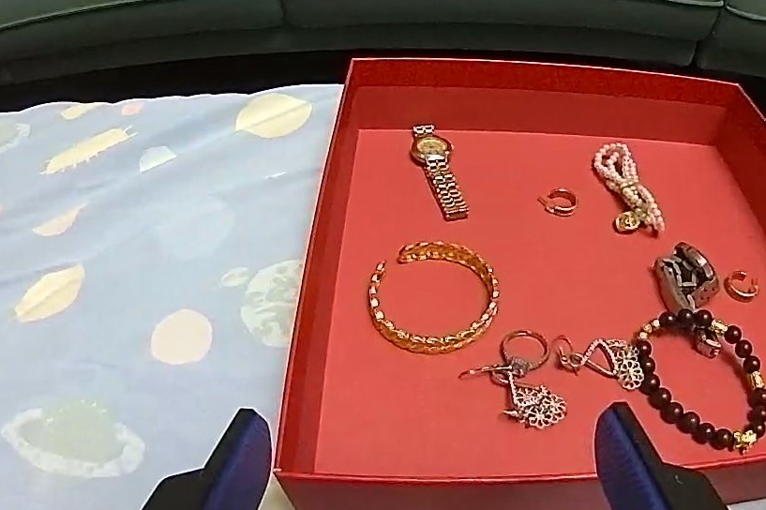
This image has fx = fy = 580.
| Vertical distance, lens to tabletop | 20.1cm. |
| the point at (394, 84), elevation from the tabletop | 3.1cm. |
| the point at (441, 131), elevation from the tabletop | 0.0cm. |
